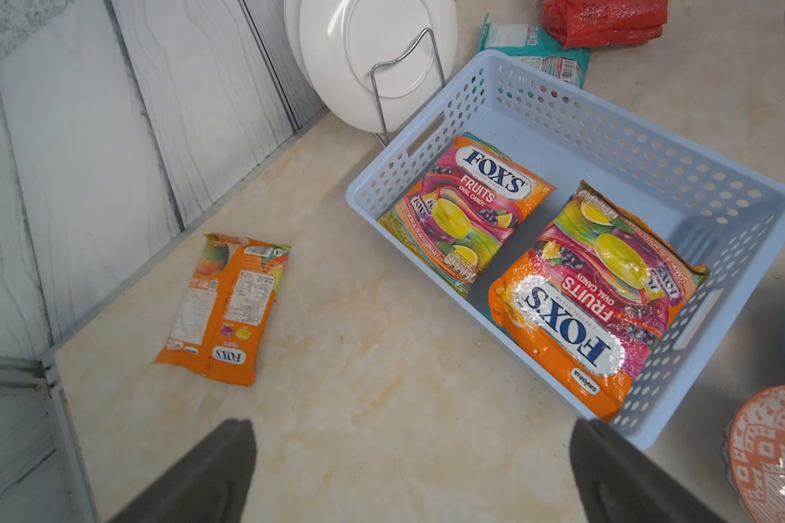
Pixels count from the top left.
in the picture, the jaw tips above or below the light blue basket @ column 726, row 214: Below.
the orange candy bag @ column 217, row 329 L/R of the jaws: Left.
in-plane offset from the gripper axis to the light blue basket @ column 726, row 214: Right by 32 centimeters / down by 5 centimeters.
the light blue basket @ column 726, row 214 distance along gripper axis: 24 centimeters.
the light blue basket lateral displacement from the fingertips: Right by 32 centimeters.
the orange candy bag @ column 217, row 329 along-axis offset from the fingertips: 26 centimeters.
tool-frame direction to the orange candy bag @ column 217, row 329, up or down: Down.
